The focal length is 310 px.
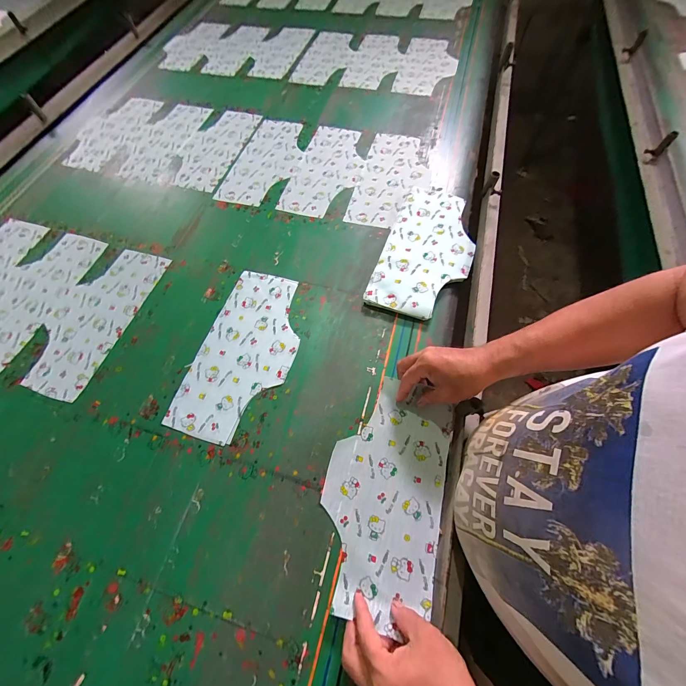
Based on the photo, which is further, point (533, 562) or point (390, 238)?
point (390, 238)

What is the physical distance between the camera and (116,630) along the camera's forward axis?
1.327ft

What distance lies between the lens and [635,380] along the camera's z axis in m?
0.249

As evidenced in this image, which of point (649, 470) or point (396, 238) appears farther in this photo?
point (396, 238)

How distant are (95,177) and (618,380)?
1162mm

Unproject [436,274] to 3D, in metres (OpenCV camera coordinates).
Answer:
(0.182, -0.134, 0.611)

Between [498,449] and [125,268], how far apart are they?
0.785 metres

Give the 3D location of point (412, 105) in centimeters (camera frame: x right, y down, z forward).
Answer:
(20.5, -69.5, 91.4)

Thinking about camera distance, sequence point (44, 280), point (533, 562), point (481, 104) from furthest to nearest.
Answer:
point (481, 104), point (44, 280), point (533, 562)

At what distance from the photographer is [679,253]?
0.655m

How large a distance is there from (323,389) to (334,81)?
1.032m

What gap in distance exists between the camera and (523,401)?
39.6cm

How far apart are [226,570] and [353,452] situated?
0.231 metres

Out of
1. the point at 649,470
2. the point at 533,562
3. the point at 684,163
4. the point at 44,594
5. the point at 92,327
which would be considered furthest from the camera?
the point at 684,163

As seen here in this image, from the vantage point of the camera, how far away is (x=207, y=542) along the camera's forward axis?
1.451 feet

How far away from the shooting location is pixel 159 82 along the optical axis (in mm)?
1097

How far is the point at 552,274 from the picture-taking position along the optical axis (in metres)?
1.838

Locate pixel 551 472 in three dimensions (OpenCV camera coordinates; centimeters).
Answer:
(18.7, 11.7, 28.1)

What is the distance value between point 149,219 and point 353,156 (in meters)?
0.529

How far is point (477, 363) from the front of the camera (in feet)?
1.421

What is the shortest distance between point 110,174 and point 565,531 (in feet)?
3.834

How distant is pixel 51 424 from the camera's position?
0.531m

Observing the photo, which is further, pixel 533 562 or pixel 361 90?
pixel 361 90
